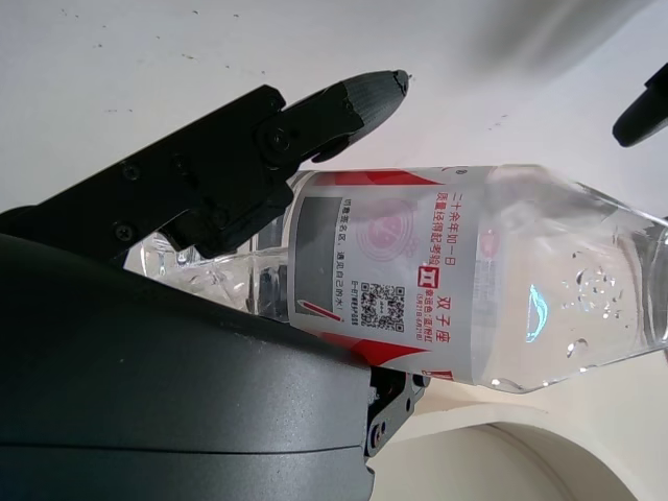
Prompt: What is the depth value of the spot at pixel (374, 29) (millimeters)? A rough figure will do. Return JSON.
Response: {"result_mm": 198}

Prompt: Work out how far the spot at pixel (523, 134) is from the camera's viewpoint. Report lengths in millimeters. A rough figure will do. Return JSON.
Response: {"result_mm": 315}

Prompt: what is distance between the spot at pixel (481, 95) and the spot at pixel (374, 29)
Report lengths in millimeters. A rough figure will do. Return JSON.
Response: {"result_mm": 95}

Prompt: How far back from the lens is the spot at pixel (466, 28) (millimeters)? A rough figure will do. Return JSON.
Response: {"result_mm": 203}

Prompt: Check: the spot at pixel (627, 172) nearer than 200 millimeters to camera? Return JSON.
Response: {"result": false}

